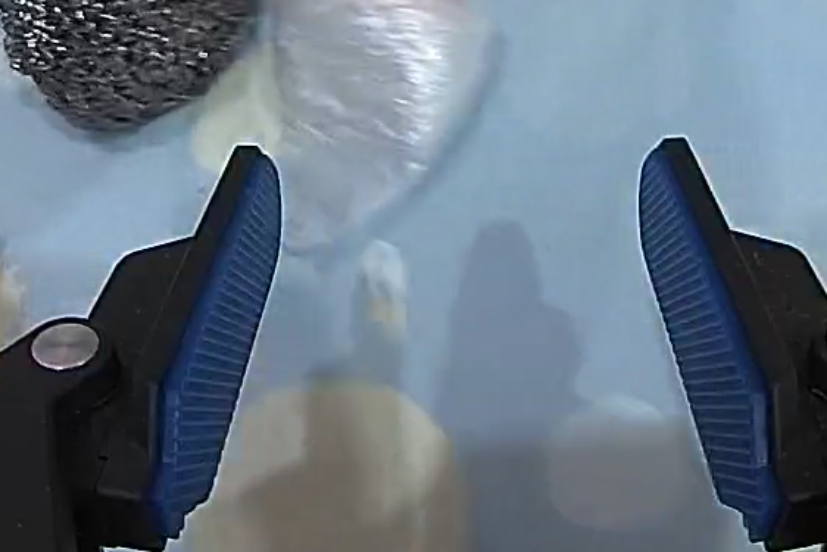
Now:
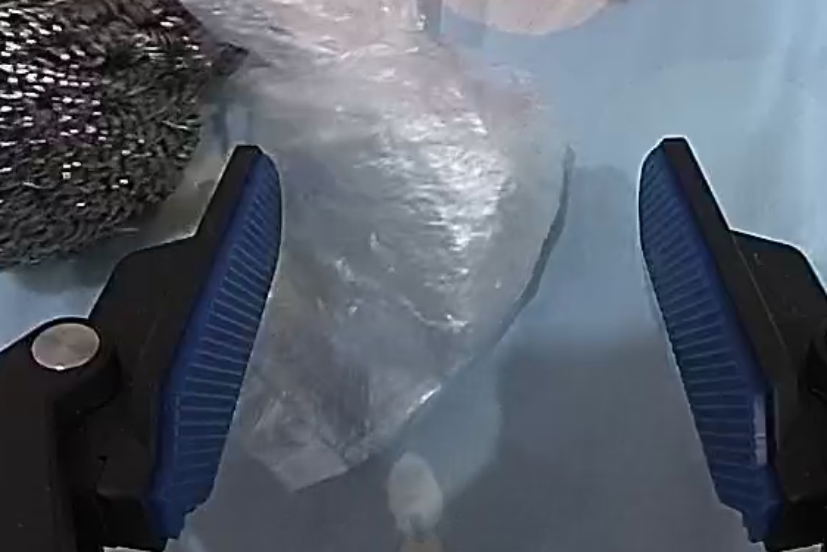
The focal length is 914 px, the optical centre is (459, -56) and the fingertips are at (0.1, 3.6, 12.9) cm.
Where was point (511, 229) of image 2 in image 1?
[453, 68]
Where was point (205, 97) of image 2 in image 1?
[245, 1]
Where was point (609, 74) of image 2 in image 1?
out of view
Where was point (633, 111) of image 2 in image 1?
[547, 8]
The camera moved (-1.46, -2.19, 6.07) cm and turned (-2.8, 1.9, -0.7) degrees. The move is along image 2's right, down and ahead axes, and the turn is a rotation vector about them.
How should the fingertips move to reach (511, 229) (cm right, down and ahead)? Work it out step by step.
In image 1: (453, 68)
Lens distortion: small
Without the rotation = (453, 68) rotated by (2.8, -1.9, 0.7) degrees = (422, 23)
Parallax in y = 23 - 229 = -206 px
Pixels from centre = 23 - (-56) = 79 px
Depth = (focal length * move down - pixels from centre * move ahead) / parallax = (914 * (-2.19) - 79 * 6.07) / (-206) = (-2001.66 - 479.53) / (-206) = -2481.19 / (-206) = 12.0 cm
Right of the camera: about 0.7 cm
Down from the camera: about 3.9 cm
From the fingertips = (right, down, depth) - fingertips = (0.7, 3.9, 12.0) - (0.1, 3.6, 12.9) = (0.6, 0.3, -0.9) cm
Would closing now pinch that exact spot? yes
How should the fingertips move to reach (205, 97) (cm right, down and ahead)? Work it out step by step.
In image 1: (245, 1)
Lens distortion: small
Without the rotation = (245, 1) rotated by (2.8, -1.9, 0.7) degrees = (213, -46)
Parallax in y = -46 - 97 = -143 px
Pixels from centre = -46 - (-56) = 10 px
Depth = (focal length * move down - pixels from centre * move ahead) / parallax = (914 * (-2.19) - 10 * 6.07) / (-143) = (-2001.66 - 60.7) / (-143) = -2062.36 / (-143) = 14.4 cm
Right of the camera: about -4.2 cm
Down from the camera: about 2.5 cm
From the fingertips = (right, down, depth) - fingertips = (-4.2, 2.5, 14.4) - (0.1, 3.6, 12.9) = (-4.3, -1.1, 1.5) cm
Would closing now pinch that exact spot? no
